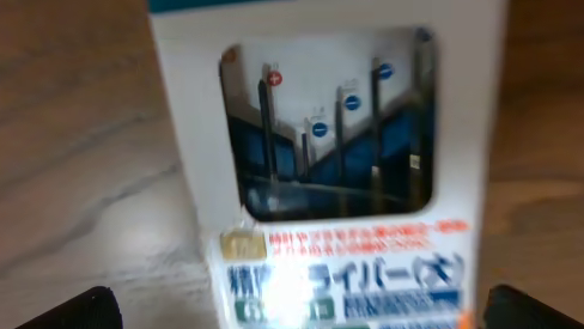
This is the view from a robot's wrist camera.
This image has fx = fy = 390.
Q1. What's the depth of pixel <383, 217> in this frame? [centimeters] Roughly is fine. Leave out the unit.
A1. 10

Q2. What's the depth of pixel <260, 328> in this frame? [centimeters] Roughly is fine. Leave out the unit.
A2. 11

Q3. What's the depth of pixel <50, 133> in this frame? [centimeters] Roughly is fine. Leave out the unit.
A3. 12

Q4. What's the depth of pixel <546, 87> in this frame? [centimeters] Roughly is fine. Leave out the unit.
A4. 11

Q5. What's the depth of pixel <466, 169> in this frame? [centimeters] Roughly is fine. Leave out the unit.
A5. 9

